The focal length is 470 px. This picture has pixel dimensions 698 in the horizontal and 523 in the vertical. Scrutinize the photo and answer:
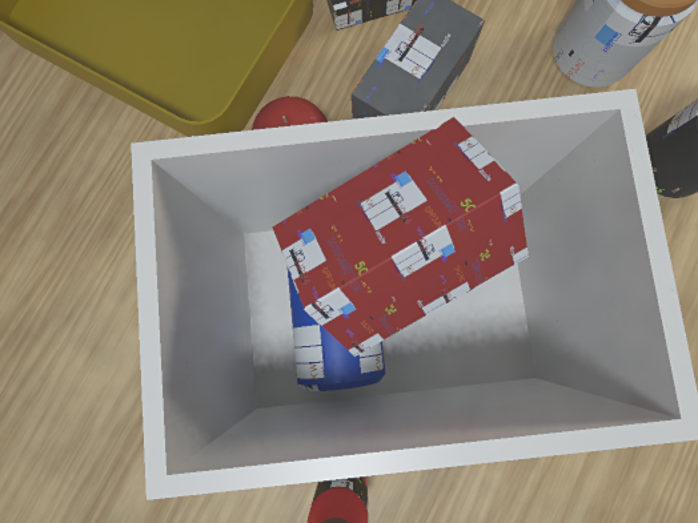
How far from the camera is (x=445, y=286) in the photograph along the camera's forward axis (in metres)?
0.28

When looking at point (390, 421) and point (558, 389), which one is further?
point (558, 389)

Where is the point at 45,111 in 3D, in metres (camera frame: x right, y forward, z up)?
(-0.332, 0.524, 0.164)

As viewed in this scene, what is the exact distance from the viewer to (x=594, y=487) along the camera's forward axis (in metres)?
0.45

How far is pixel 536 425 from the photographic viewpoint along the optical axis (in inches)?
10.74

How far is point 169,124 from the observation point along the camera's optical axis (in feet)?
1.65

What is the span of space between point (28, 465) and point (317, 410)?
302mm

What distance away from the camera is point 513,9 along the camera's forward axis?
52.5 centimetres

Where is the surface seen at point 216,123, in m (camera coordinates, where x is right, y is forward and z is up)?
(-0.129, 0.465, 0.135)

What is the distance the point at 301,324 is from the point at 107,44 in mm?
391

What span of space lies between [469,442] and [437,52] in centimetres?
35.0

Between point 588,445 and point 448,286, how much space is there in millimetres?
113

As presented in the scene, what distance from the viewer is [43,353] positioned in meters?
0.49

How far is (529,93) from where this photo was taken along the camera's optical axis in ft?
1.68

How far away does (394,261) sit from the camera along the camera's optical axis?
247 mm

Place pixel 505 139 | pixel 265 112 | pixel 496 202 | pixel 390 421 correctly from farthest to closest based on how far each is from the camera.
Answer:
pixel 265 112 > pixel 390 421 > pixel 505 139 > pixel 496 202

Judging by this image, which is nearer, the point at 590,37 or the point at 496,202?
the point at 496,202
